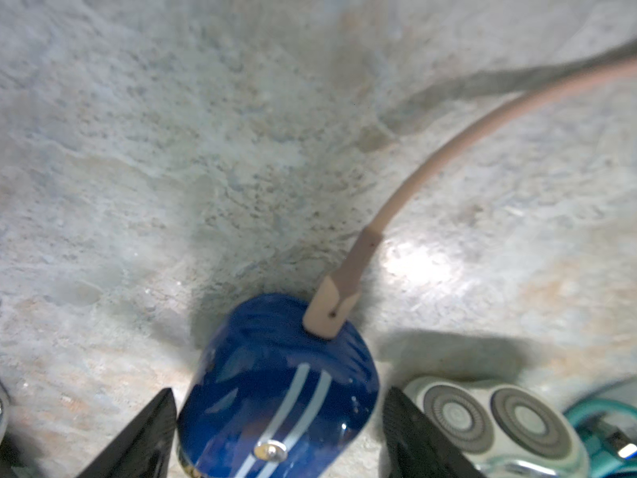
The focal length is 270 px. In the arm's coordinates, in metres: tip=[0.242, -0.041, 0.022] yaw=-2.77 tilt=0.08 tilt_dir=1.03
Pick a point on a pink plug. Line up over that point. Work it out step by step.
Pink plug: pixel (334, 306)
Spot straight below the gripper: (280, 396)
Gap right in the image ≈ 0.017 m
Gap up in the image ≈ 0.033 m
Image right, in the arm's axes = (cos(yaw), sin(yaw)) = (cos(-2.77), sin(-2.77)) = (-0.932, -0.363)
Image up, in the arm's axes = (-sin(yaw), cos(yaw)) = (0.363, -0.932)
Move = gap right · image right + gap up · image up = 0.017 · (-0.932, -0.363) + 0.033 · (0.363, -0.932) = (-0.004, -0.037) m
Goal = tip + move = (0.242, -0.041) + (-0.004, -0.037) = (0.238, -0.078) m
Length of the move = √((-0.004)² + (-0.037)²) = 0.037 m
Lined up to begin with (within 0.02 m)? 0.037 ≥ 0.02, so no
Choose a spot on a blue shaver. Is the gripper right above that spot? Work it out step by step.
Blue shaver: pixel (267, 364)
Spot straight below the gripper: (280, 396)
Gap right in the image ≈ -0.003 m
Gap up in the image ≈ 0.026 m
Image right, in the arm's axes = (cos(yaw), sin(yaw)) = (cos(-2.77), sin(-2.77)) = (-0.932, -0.363)
Image up, in the arm's axes = (-sin(yaw), cos(yaw)) = (0.363, -0.932)
Move = gap right · image right + gap up · image up = -0.003 · (-0.932, -0.363) + 0.026 · (0.363, -0.932) = (0.012, -0.023) m
Goal = tip + move = (0.242, -0.041) + (0.012, -0.023) = (0.254, -0.064) m
Length of the move = √(0.012² + (-0.023)²) = 0.026 m
Lined up (within 0.02 m)? 0.026 ≥ 0.02, so no
